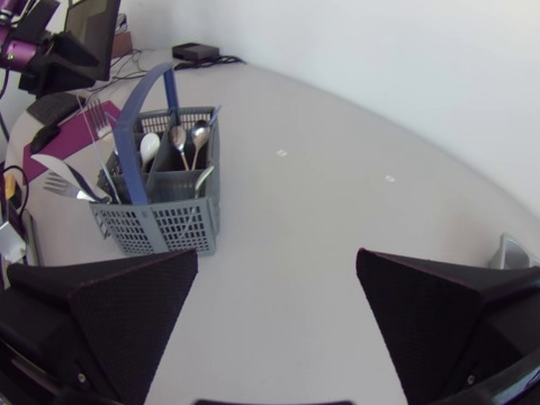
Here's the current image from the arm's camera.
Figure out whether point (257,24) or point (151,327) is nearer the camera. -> point (151,327)
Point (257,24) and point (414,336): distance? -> 41.1 in
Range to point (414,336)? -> 2.6 in
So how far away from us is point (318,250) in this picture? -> 14.4 in
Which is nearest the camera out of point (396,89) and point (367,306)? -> point (367,306)
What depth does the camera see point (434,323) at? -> 2.3 in
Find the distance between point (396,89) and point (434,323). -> 29.0 in
